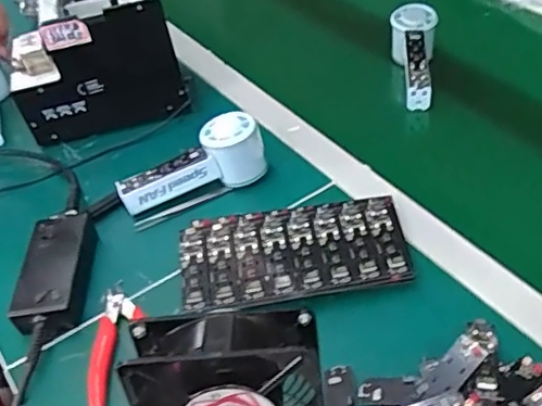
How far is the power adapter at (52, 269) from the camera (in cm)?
54.5
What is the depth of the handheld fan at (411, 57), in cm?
75.0
